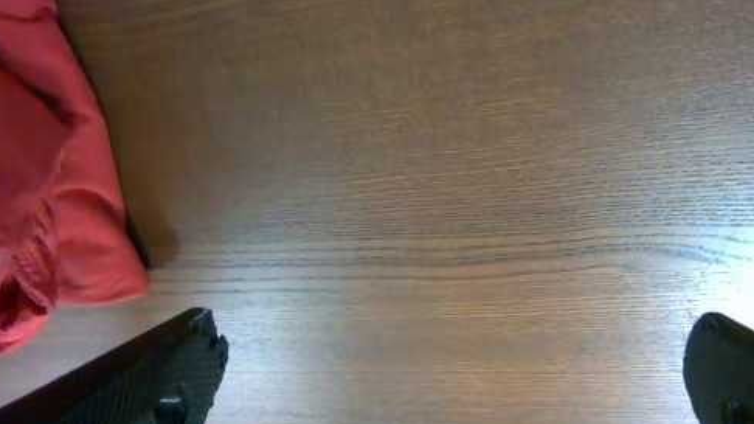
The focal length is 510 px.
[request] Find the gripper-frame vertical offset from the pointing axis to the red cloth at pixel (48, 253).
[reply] down: 10.9 centimeters
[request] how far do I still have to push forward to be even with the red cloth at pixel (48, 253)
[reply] 17.3 centimeters
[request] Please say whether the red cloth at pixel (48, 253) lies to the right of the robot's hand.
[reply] no
